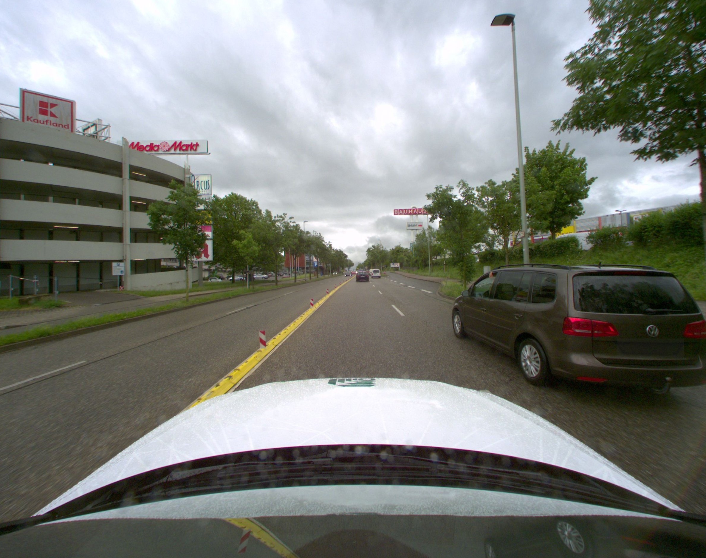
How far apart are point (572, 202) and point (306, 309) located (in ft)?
83.1

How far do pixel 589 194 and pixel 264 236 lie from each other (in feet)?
101

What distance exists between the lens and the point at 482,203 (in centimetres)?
2377

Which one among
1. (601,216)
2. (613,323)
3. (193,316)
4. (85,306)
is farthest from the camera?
(601,216)

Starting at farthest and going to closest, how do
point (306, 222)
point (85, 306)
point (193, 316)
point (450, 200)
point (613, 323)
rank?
point (306, 222) > point (85, 306) > point (450, 200) > point (193, 316) > point (613, 323)

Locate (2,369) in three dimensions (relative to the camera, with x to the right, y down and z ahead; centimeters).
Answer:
(-656, 167, 536)

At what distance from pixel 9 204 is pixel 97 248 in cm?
561

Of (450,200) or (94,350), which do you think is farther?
(450,200)

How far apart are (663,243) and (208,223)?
78.2ft

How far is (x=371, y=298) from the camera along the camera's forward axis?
16.0 m

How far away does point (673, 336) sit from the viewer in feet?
8.96

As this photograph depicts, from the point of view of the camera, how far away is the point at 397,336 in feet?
22.3

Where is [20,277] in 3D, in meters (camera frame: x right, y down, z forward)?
(-27.55, -0.13, 23.47)

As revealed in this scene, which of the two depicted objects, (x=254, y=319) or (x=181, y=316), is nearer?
(x=254, y=319)

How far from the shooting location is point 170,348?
6152mm

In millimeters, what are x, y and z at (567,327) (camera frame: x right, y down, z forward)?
(2427, 537, 3343)

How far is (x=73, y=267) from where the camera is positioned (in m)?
25.5

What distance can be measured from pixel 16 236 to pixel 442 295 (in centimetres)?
3389

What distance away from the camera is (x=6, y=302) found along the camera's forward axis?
17.5 meters

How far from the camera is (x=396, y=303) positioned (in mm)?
13618

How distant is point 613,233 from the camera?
17.9 meters

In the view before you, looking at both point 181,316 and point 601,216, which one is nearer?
point 181,316

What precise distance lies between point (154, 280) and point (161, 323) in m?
21.6
